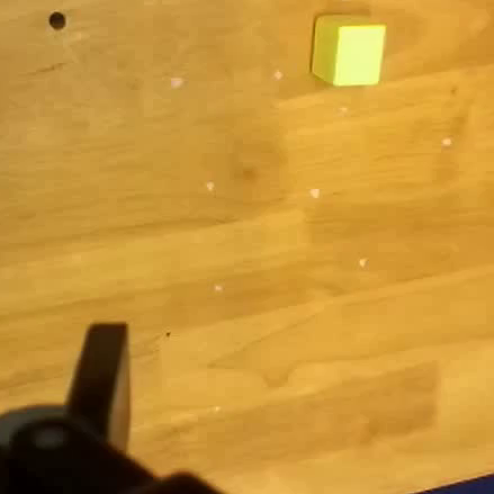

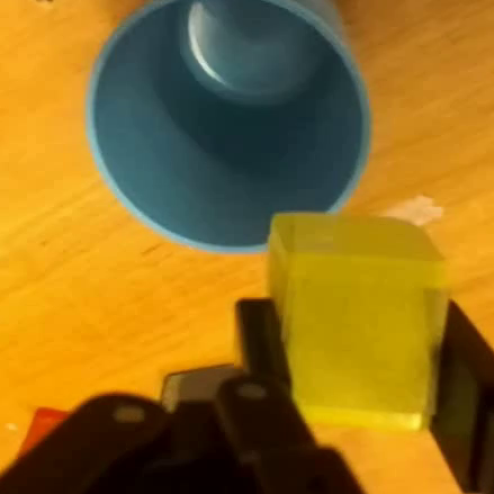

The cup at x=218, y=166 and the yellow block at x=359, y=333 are 13.4 centimeters apart.
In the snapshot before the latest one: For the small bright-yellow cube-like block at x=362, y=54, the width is 4.2 centimeters.
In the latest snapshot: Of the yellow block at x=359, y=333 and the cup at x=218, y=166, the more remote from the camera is the cup.
